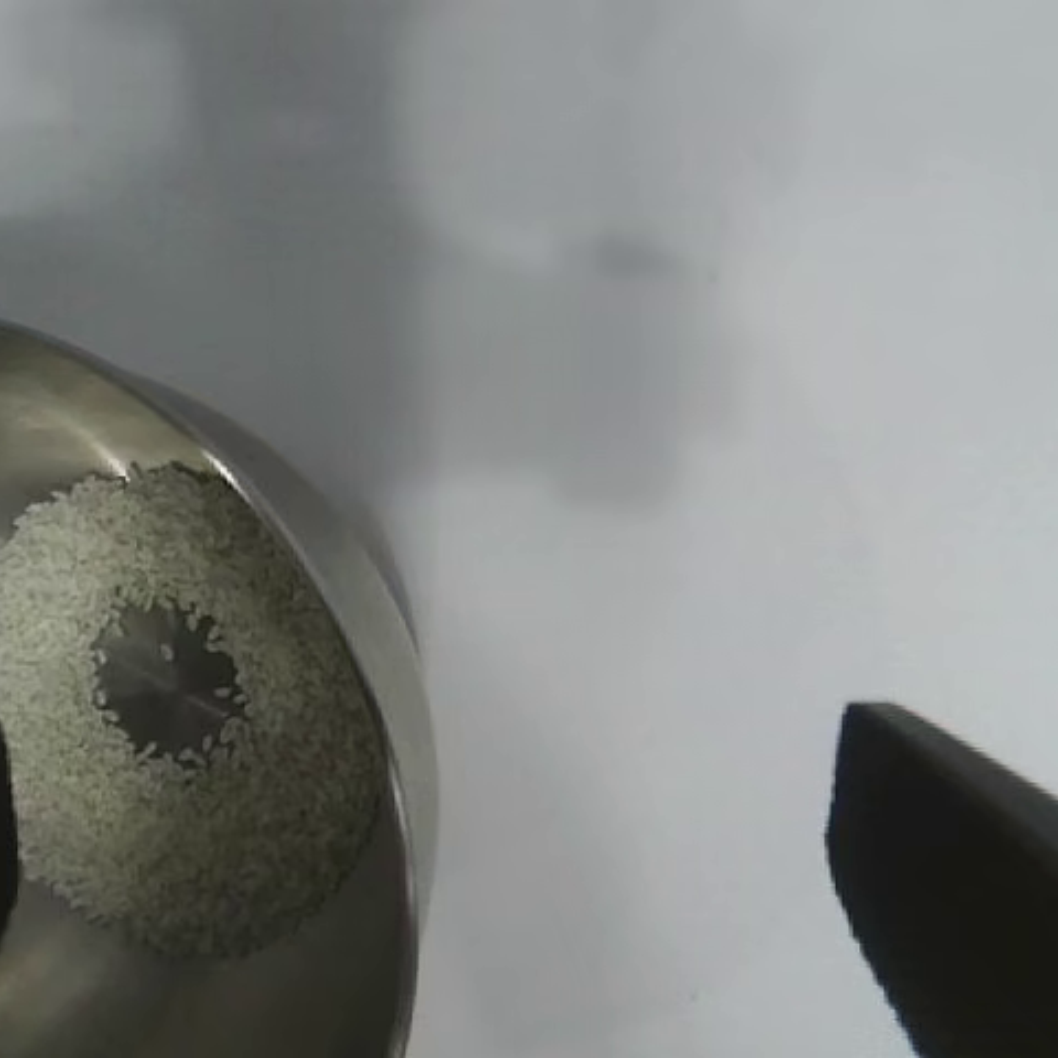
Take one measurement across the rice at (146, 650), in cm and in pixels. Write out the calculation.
True size ≈ 12.9 cm
Endpoints: (83, 480), (256, 947)
Apparent size = sqrt((256 - 83)^2 + (947 - 480)^2) = 498 px
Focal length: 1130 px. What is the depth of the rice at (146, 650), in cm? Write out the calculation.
Depth = focal length * true size / apparent size = 1130 * 12.9 / 498 = 29.3 cm
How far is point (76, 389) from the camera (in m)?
0.27
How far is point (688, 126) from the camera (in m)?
0.25
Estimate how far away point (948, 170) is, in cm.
23.8
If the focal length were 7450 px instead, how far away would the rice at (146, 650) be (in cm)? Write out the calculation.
Depth = focal length * true size / apparent size = 7450 * 12.9 / 498 = 193.0 cm
